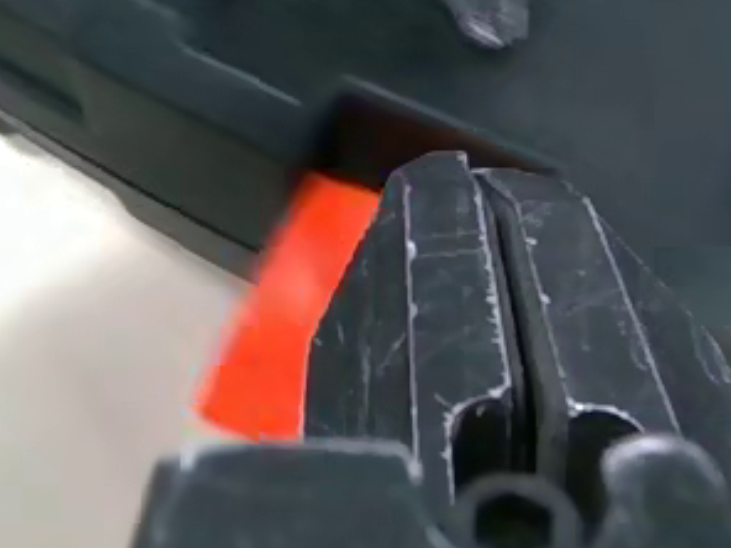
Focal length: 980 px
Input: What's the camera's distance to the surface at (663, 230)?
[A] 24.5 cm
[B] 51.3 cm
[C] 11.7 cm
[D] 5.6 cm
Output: [C] 11.7 cm
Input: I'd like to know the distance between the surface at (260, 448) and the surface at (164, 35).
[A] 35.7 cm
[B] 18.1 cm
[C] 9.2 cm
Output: [C] 9.2 cm
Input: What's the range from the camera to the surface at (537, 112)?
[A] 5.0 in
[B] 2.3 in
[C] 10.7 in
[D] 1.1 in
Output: [A] 5.0 in
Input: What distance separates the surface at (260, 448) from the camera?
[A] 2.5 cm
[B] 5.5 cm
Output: [B] 5.5 cm
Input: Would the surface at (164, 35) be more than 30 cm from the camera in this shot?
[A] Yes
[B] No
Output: [B] No
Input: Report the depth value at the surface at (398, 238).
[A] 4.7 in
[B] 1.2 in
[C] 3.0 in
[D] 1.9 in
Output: [C] 3.0 in
